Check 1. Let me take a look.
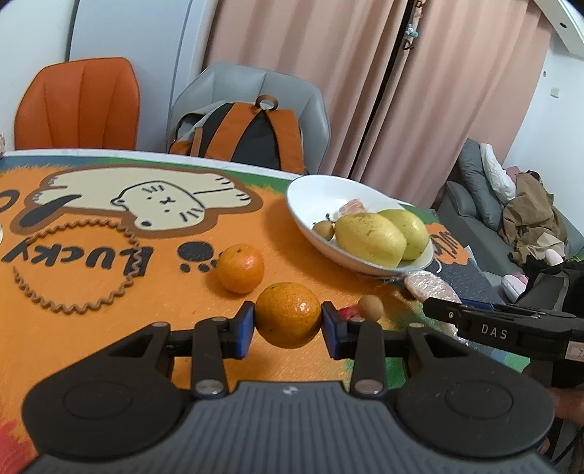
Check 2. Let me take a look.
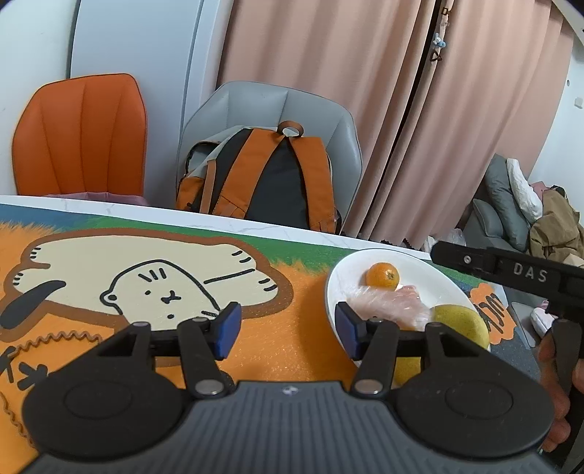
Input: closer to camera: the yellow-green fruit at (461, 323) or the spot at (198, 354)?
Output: the spot at (198, 354)
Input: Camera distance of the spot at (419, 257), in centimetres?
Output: around 41.3 centimeters
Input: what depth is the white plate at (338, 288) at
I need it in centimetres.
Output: around 26.2 centimeters
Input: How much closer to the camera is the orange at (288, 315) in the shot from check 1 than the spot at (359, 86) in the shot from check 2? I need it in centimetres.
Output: 104.2 centimeters
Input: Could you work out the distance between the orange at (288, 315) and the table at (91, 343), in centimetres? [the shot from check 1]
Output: around 15.0 centimeters
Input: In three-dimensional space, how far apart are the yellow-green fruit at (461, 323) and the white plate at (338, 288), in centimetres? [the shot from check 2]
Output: around 13.2 centimeters
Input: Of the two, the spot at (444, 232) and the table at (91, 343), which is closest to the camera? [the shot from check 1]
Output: the table at (91, 343)
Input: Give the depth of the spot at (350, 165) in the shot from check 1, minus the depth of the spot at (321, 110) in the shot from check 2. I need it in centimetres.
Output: 92.7 centimeters
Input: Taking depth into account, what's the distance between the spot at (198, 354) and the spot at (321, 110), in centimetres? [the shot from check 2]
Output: around 71.2 centimeters
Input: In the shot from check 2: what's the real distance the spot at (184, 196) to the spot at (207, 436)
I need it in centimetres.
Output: around 58.4 centimeters
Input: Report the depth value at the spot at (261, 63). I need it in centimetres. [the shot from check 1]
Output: around 118.7 centimeters
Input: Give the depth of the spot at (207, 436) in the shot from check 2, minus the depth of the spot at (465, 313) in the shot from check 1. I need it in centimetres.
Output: -11.3 centimeters
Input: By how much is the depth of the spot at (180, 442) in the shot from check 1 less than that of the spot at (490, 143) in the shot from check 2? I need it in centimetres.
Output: 134.7 centimeters
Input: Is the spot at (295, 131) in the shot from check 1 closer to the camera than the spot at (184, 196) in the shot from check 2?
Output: nope
